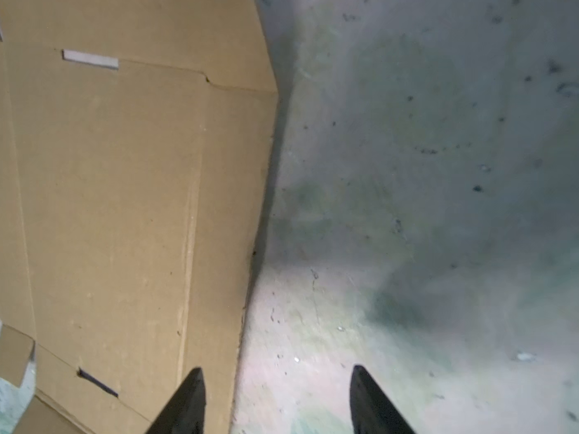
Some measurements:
<question>need to line the fingers up with the cardboard at pixel (x=106, y=177), which way, left or right?</question>
<answer>left</answer>
<question>In this camera frame, is the cardboard at pixel (x=106, y=177) above or below where the gripper is pointing, i.e. should it move up or down?</question>
<answer>up</answer>
